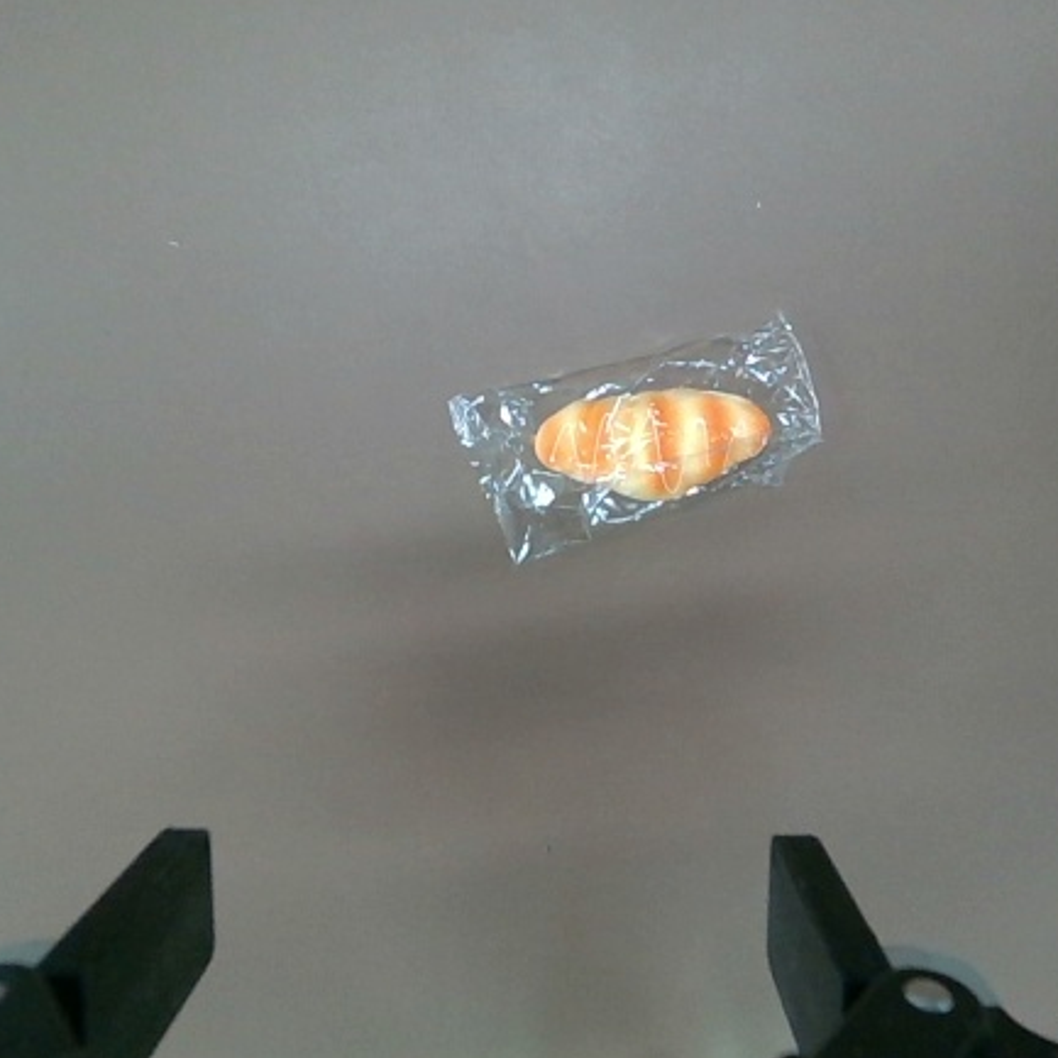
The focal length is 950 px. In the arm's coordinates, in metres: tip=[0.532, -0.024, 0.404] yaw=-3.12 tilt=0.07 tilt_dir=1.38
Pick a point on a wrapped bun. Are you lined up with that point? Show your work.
Wrapped bun: pixel (648, 438)
Going straight down, the gripper lands at: (538, 431)
Offset right in the picture: about 0.063 m
Offset up in the picture: about -0.004 m
Picture right, in the arm's axes = (cos(yaw), sin(yaw)) = (cos(-3.12), sin(-3.12)) = (-1.000, -0.022)
Picture up, in the arm's axes = (-sin(yaw), cos(yaw)) = (0.022, -1.000)
Move = offset right * picture right + offset up * picture up = 0.063 * (-1.000, -0.022) + (-0.004) * (0.022, -1.000) = (-0.063, 0.003) m
Target = tip + move = (0.532, -0.024) + (-0.063, 0.003) = (0.469, -0.021) m
Length of the move = sqrt((-0.063)^2 + 0.003^2) = 0.063 m
Lined up (within 0.02 m)? 0.063 >= 0.02, so no
